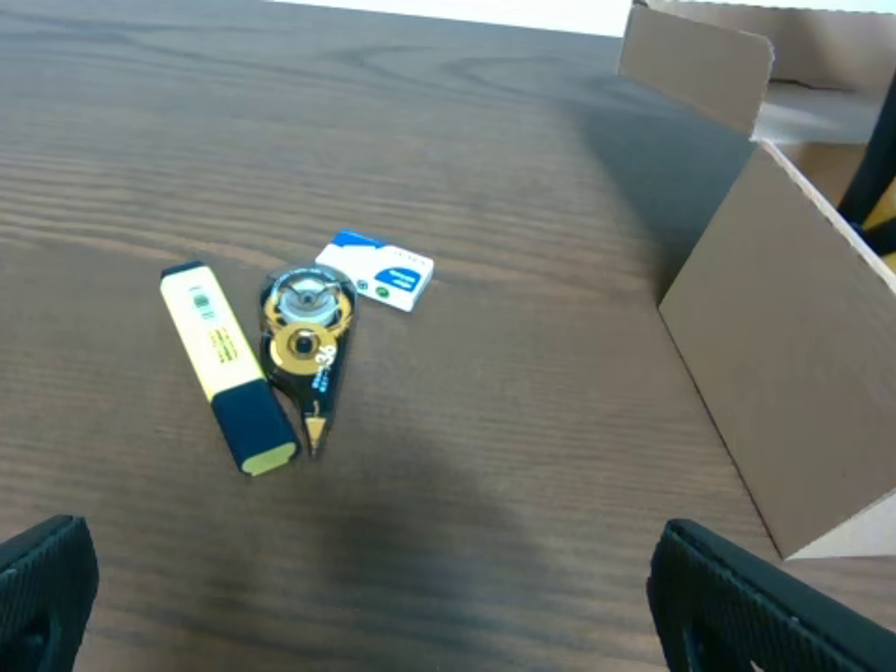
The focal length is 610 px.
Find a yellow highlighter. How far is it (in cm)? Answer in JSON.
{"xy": [258, 432], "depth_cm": 23.5}
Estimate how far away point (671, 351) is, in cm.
29.8
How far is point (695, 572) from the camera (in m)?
0.083
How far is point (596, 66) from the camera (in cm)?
50.8
